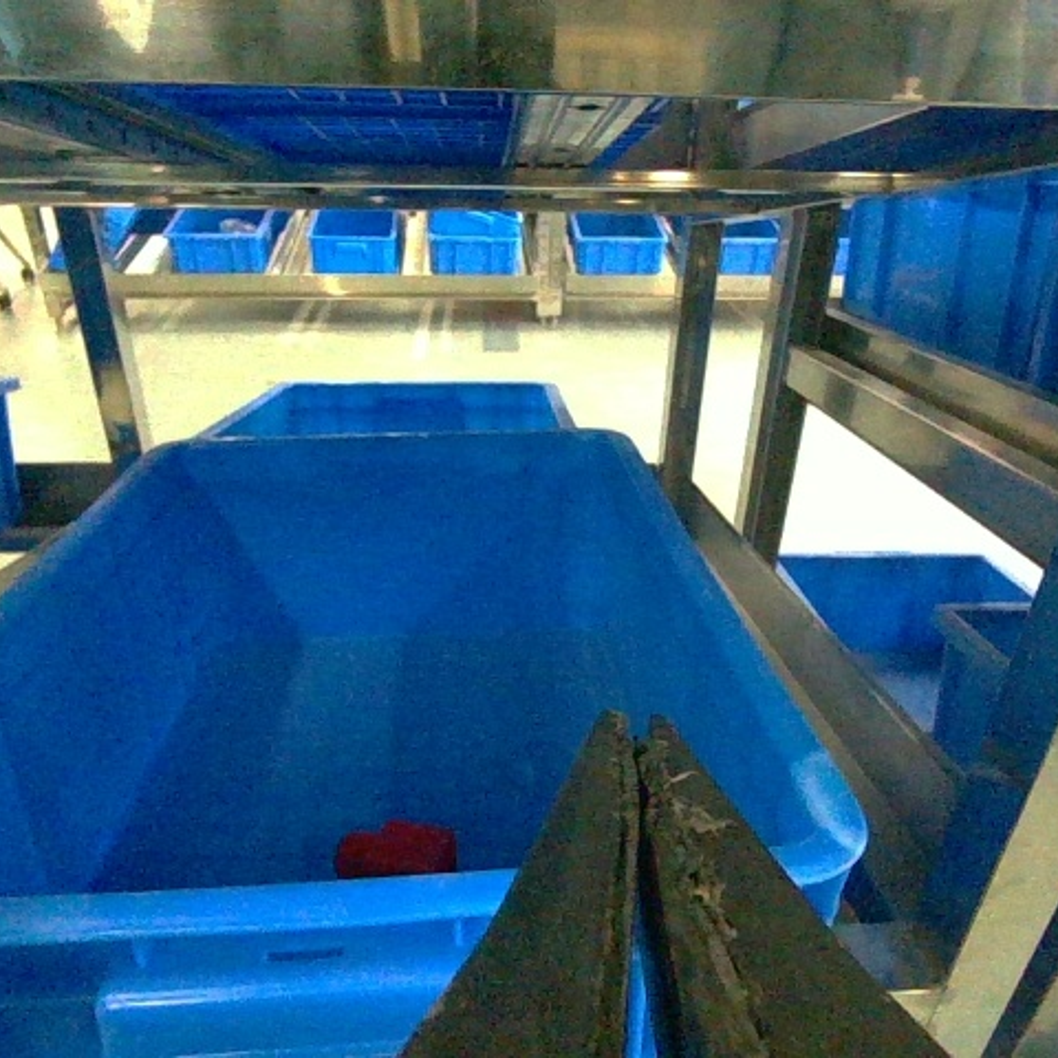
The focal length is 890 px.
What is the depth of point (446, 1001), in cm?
6.1
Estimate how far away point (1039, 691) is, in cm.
35.6
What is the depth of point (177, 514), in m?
0.596
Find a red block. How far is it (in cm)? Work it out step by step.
Location: (395, 847)
Endpoints: (339, 851), (455, 844)
Size in pixels = sqrt((455 - 339)^2 + (851 - 844)^2) = 116 px
True size: about 5.9 cm
Distance = focal length * true size / size in pixels = 890 * 5.9 / 116 = 45.3 cm
